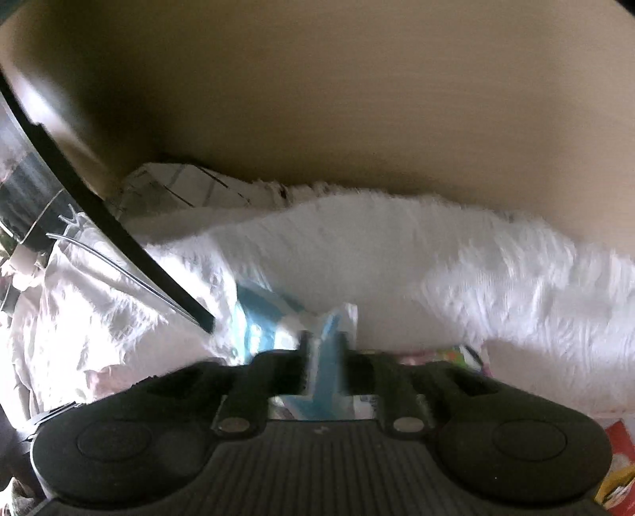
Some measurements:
Estimate how far from the lens the point at <201, 216> is.
A) 0.25m B) 0.47m
A

quick q: the point at <548, 349> farther from cam than the point at <331, 439>?
A) Yes B) No
A

Which is the more distant of the point at <551, 129> and the point at <304, 219>?
A) the point at <304, 219> B) the point at <551, 129>
A

Let me check the distance from the point at <551, 129> to the point at <201, 216>.
A) 0.28m B) 0.17m
A

Would you say the point at <500, 240> is behind the point at <539, 102>, depth-wise, from the camera's view?
A) Yes B) No
A

